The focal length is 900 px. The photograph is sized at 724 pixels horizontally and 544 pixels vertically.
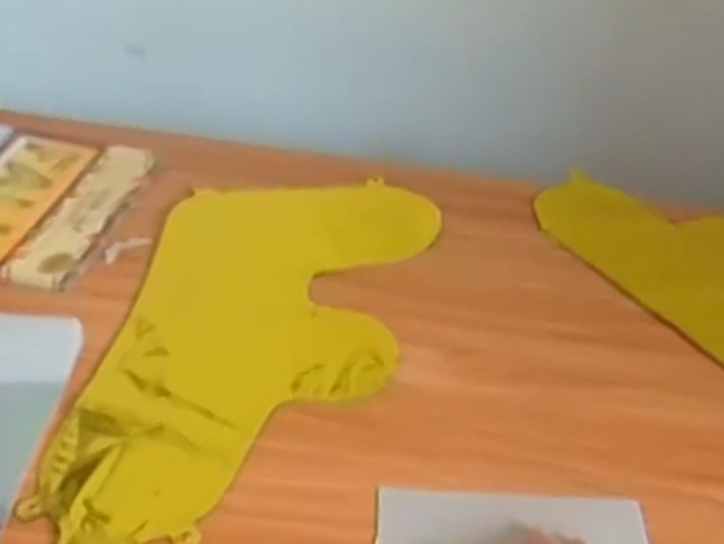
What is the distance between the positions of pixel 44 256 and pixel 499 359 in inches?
13.87

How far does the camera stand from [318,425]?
584mm

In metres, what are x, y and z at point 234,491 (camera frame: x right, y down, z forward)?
(-0.076, 0.133, 0.539)

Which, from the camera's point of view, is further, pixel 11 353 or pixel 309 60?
pixel 309 60

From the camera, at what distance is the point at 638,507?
21.19 inches

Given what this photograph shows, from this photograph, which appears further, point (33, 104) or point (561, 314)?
point (33, 104)

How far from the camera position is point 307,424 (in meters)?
0.583

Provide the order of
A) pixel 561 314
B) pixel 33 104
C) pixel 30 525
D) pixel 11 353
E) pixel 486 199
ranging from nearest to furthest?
pixel 30 525, pixel 11 353, pixel 561 314, pixel 486 199, pixel 33 104

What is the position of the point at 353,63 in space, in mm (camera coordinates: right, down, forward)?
(-8, -254, 1149)

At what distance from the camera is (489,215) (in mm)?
798

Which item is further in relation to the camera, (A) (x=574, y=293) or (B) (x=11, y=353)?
(A) (x=574, y=293)

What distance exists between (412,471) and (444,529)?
5.5 cm

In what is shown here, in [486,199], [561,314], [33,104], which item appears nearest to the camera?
[561,314]

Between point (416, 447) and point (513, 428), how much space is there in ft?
0.238

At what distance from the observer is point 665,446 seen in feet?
1.947

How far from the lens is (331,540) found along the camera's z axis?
517 mm

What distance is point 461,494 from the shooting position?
0.549m

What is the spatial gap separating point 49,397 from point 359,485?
0.678 feet

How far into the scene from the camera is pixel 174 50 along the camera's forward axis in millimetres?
1151

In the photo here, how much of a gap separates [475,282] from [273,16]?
21.01 inches

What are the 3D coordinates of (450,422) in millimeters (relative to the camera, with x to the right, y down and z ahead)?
(61, 104, 606)

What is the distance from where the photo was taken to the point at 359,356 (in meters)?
0.632

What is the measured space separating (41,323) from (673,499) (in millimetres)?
438
